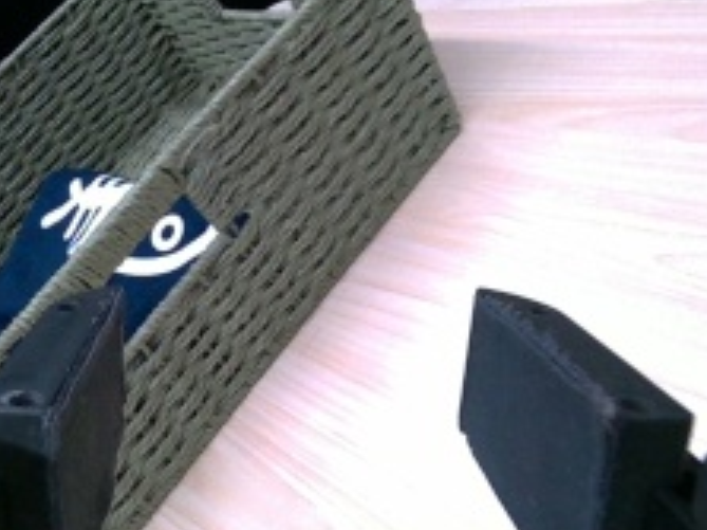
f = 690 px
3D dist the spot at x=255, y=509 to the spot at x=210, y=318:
86 mm
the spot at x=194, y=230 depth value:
350 mm
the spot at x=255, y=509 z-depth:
297 mm
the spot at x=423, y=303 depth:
334 mm
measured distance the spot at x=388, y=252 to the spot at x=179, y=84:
277 mm
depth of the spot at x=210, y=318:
307 mm
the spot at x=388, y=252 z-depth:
363 mm
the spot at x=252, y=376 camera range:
334 mm
